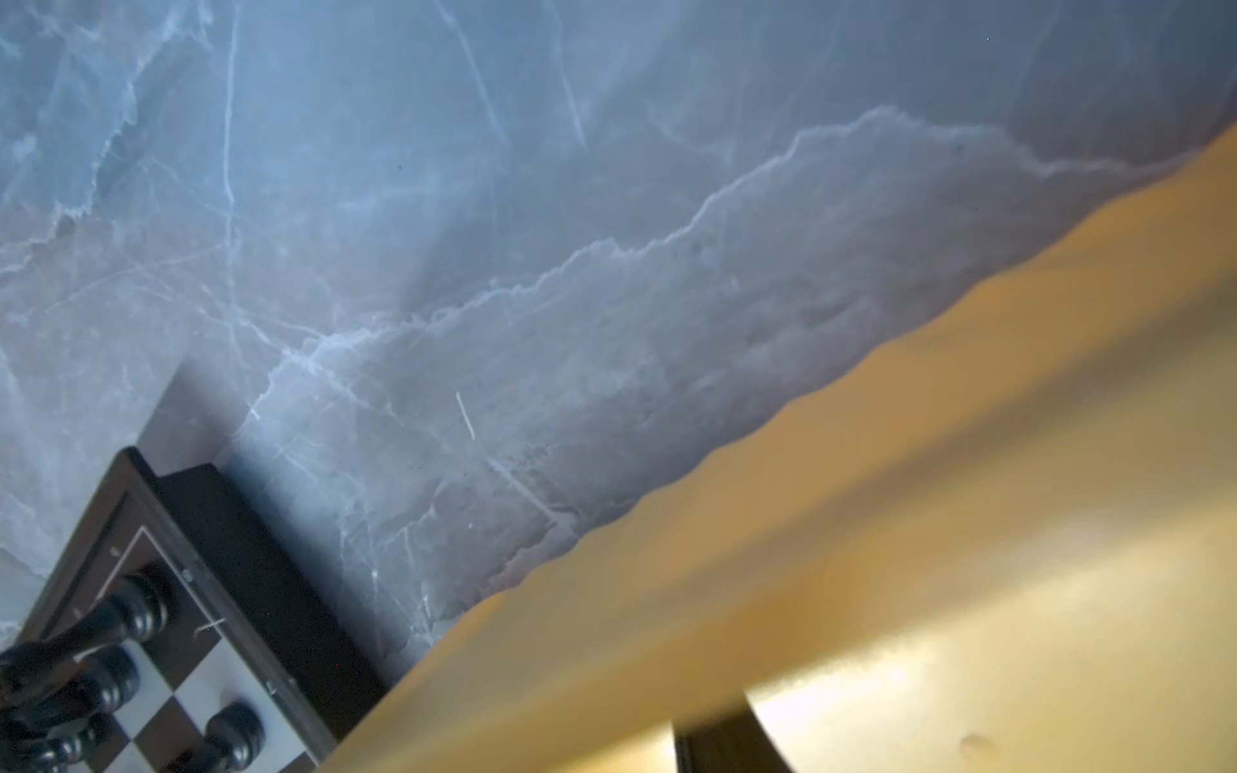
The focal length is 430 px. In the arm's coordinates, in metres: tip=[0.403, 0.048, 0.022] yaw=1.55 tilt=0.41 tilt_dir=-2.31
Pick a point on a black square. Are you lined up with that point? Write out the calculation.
Black square: at (169, 736)
Where the gripper would land: (611, 595)
Error right in the image ~ -0.133 m
Error up in the image ~ -0.059 m
Image right, in the arm's axes = (cos(yaw), sin(yaw)) = (cos(1.55), sin(1.55)) = (0.021, 1.000)
Image up, in the arm's axes = (-sin(yaw), cos(yaw)) = (-1.000, 0.021)
Move = error right * image right + error up * image up = -0.133 * (0.021, 1.000) + (-0.059) * (-1.000, 0.021) = (0.056, -0.134) m
Goal = tip + move = (0.403, 0.048) + (0.056, -0.134) = (0.459, -0.086) m
Length of the move = sqrt(0.056**2 + (-0.134)**2) = 0.145 m
Lined up (within 0.02 m)? 0.145 >= 0.02, so no
